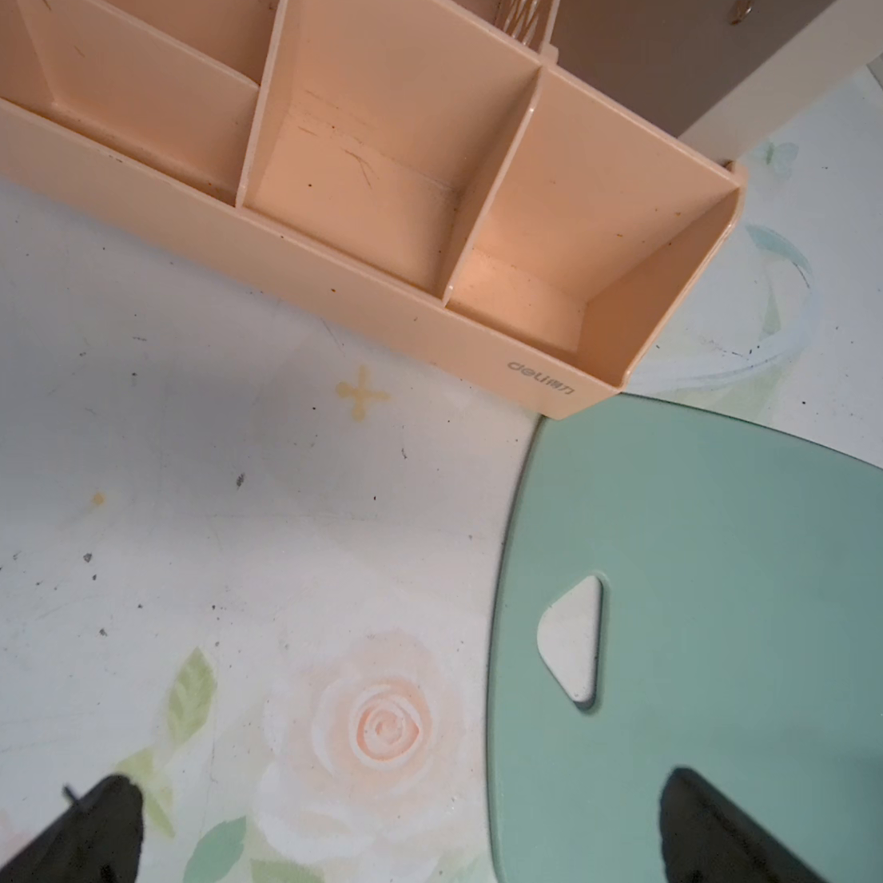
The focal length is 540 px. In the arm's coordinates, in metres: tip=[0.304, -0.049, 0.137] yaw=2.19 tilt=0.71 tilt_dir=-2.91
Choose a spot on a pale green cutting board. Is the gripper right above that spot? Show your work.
Pale green cutting board: at (775, 563)
Where the gripper would land: (303, 654)
Offset right in the picture ≈ 0.255 m
Offset up in the picture ≈ 0.033 m
Picture right, in the arm's axes = (cos(yaw), sin(yaw)) = (cos(2.19), sin(2.19)) = (-0.580, 0.814)
Picture up, in the arm's axes = (-sin(yaw), cos(yaw)) = (-0.814, -0.580)
Move = offset right × picture right + offset up × picture up = 0.255 × (-0.580, 0.814) + 0.033 × (-0.814, -0.580) = (-0.175, 0.188) m
New position = tip + move = (0.304, -0.049) + (-0.175, 0.188) = (0.129, 0.139) m
Length of the move = √((-0.175)² + 0.188²) = 0.257 m
Lined up (within 0.02 m)? 0.257 ≥ 0.02, so no
